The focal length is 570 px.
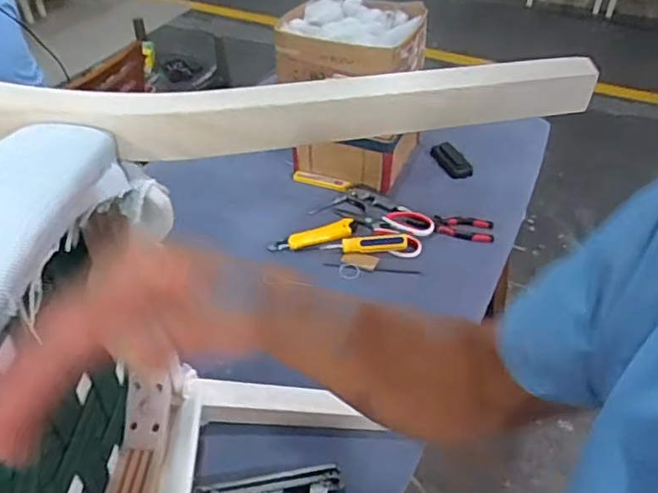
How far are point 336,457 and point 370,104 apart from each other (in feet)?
1.701

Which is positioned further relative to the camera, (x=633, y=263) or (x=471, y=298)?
(x=471, y=298)

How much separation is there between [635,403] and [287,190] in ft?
2.937

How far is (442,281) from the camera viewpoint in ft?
3.339

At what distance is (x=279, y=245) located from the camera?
1.024 metres

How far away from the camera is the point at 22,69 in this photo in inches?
63.56

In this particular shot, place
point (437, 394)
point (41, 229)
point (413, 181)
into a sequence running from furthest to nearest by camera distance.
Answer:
point (413, 181) → point (437, 394) → point (41, 229)

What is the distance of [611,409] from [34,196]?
35.4cm

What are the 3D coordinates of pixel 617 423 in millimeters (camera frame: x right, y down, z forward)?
(140, 86, 285)

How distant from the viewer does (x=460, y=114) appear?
433 millimetres

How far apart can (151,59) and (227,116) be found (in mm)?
1902

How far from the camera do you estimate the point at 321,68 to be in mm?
1279

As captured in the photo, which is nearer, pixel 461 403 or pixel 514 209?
pixel 461 403

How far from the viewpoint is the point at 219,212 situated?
40.14 inches

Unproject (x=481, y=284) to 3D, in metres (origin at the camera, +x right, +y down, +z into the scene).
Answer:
(0.270, 0.067, 1.030)

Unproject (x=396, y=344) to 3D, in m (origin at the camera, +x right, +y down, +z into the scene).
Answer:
(0.044, 0.064, 0.375)

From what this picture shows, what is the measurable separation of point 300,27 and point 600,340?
116.2cm

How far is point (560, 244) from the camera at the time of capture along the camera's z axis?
7.155 ft

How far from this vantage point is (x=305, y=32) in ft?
4.294

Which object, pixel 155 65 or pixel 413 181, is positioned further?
pixel 155 65

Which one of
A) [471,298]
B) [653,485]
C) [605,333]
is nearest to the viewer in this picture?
[653,485]

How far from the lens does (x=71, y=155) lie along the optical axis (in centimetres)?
41.1

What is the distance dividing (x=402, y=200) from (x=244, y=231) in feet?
1.118
